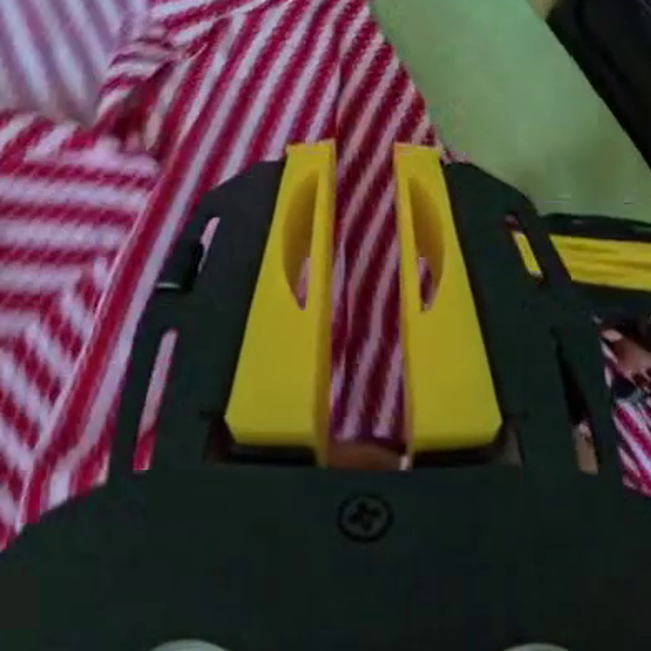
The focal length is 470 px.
camera-nearest of the spot at 362,369 and the spot at 465,211: the spot at 465,211
direct distance the spot at 479,62–the spot at 47,397: 371 mm
Euclidean the spot at 103,259–the spot at 465,211: 140 mm
the spot at 479,62/the spot at 103,259 closer to camera: the spot at 103,259
the spot at 67,342 camera distance: 163 mm
the spot at 47,397 z distance from camera: 157 mm
Distance (the spot at 284,372, the spot at 67,342): 123 mm
the spot at 284,372 camera depth: 77 mm
